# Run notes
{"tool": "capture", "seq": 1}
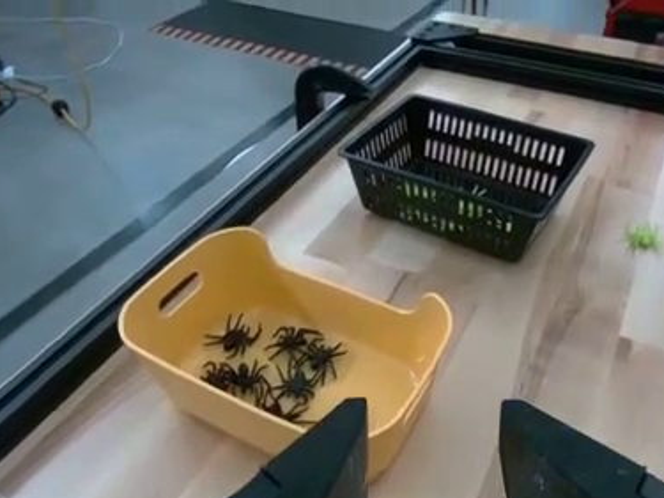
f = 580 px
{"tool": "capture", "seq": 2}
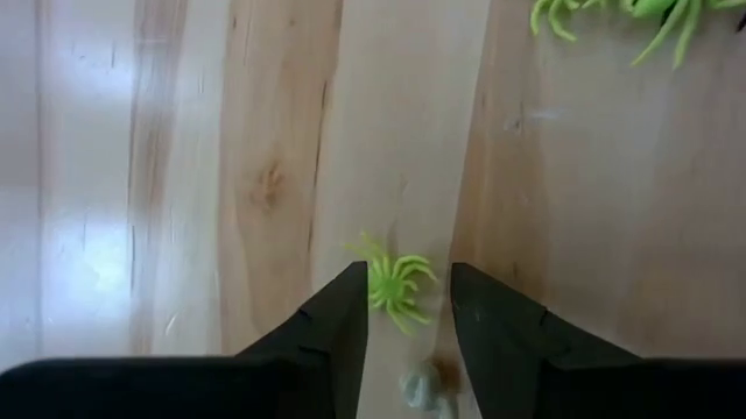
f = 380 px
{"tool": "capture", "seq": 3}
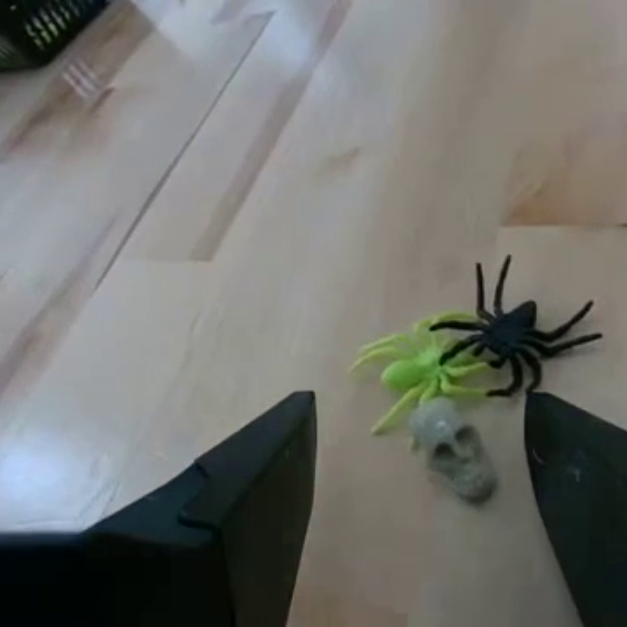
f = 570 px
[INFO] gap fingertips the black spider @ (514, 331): 2.9 cm
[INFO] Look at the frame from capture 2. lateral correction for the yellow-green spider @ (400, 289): Left 0.3 cm
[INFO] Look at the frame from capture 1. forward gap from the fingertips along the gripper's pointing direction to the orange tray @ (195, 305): 21.6 cm
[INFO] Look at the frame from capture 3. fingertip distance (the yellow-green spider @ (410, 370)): 1.6 cm
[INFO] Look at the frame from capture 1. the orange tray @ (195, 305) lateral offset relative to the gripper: Left 11.9 cm
